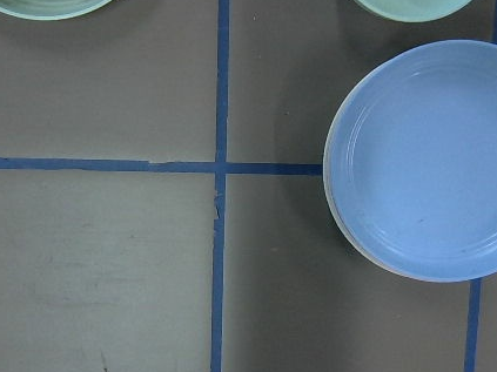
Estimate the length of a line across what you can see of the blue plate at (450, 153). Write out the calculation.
True span ≈ 20.4 cm
Edge pixels: (451, 41), (451, 281)
Apparent span = 281 - 41 = 240 px
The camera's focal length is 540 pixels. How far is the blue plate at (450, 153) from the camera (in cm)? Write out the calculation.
Depth = focal length · true span / apparent span = 540 · 20.4 / 240 = 45.9 cm
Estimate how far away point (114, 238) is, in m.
0.500
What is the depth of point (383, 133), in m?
0.485
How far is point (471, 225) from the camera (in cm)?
49.4
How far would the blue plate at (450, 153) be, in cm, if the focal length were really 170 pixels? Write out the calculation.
Depth = focal length · true span / apparent span = 170 · 20.4 / 240 = 14.4 cm
